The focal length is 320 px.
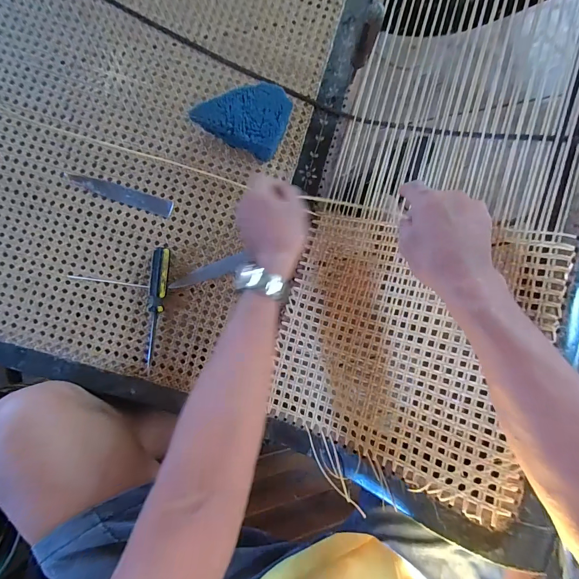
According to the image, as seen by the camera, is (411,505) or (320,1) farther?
(320,1)

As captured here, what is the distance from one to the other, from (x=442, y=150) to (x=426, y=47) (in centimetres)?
16.9

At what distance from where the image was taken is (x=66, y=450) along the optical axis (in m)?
0.360

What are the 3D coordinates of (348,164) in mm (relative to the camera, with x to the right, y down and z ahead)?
(85, -179, 459)

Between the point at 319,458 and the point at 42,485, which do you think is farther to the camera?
the point at 319,458

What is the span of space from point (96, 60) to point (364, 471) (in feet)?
2.147

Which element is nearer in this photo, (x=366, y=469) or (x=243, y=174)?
(x=366, y=469)

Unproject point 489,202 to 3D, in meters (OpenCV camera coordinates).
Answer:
(0.236, -0.102, 0.378)

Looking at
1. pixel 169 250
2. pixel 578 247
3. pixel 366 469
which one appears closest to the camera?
pixel 578 247

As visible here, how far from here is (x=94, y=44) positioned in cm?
44.8

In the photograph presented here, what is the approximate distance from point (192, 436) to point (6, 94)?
51.9 centimetres

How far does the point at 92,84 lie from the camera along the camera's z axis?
0.446 m

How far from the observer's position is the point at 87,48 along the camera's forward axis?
0.447 meters

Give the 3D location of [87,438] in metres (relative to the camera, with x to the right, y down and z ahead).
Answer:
(-0.237, 0.175, 0.376)

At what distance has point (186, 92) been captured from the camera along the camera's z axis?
45.7 cm

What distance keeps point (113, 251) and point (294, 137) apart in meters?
0.302

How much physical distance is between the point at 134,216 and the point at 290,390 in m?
0.324

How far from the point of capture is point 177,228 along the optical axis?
17.71 inches

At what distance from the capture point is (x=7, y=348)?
1.406ft

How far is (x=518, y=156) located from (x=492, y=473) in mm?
351

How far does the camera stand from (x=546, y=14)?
38.8 cm

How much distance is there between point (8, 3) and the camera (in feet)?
1.465

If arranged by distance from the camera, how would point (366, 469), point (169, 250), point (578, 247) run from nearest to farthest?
1. point (578, 247)
2. point (366, 469)
3. point (169, 250)
